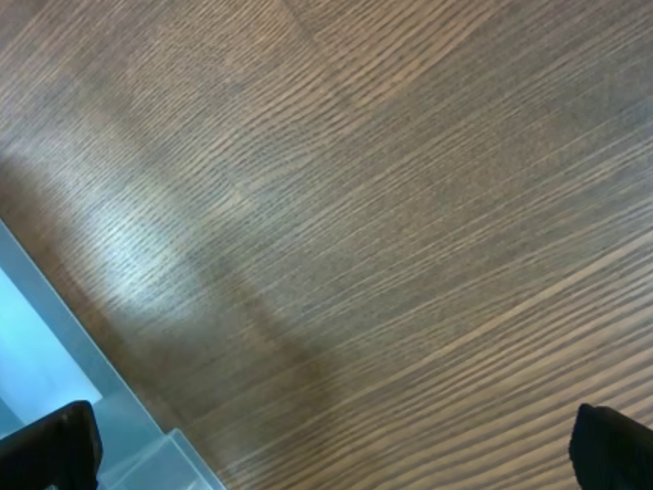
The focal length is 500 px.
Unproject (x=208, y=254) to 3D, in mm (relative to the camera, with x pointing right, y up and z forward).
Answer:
(-65, -5, 278)

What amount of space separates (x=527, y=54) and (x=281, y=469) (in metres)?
0.262

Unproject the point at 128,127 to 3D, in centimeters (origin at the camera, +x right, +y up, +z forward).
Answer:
(-10.7, 6.4, 27.3)

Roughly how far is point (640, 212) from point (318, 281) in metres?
0.159

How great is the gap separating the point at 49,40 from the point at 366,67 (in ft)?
0.575

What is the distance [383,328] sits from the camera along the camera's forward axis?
0.861 ft

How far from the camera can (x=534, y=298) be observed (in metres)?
0.240

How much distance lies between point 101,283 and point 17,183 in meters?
0.076

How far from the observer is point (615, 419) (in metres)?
0.082

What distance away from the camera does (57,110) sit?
281 mm

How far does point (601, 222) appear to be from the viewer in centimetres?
22.5

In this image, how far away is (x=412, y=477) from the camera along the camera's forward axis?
0.278m

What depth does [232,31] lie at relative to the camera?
24.8 cm

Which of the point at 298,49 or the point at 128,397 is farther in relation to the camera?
the point at 128,397

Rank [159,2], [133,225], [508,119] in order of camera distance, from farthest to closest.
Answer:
[133,225] > [159,2] > [508,119]

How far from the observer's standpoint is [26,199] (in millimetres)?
299

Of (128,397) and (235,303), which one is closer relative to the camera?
(235,303)

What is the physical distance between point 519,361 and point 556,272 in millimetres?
50

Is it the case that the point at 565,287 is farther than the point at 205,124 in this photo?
No

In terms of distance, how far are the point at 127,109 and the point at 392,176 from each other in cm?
14.8

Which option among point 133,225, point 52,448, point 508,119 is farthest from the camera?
point 133,225

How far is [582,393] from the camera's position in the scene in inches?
9.63

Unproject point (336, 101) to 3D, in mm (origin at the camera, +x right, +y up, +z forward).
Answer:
(5, 70, 243)
